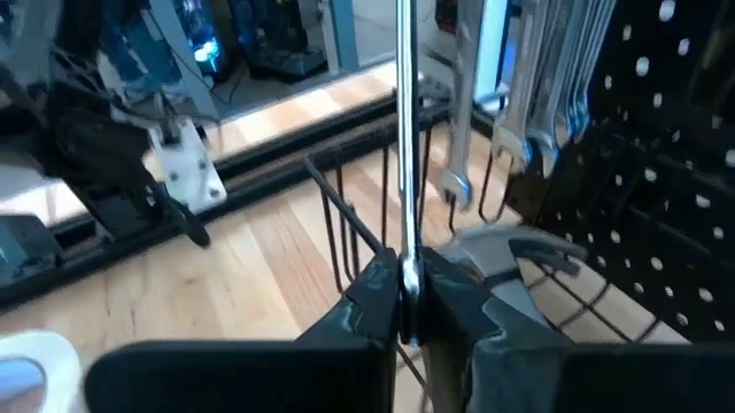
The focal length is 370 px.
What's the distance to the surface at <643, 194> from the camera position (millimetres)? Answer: about 206 mm
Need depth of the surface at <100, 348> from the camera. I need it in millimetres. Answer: about 283 mm
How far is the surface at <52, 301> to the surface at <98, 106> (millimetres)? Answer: about 175 mm
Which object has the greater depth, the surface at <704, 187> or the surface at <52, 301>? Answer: the surface at <52, 301>
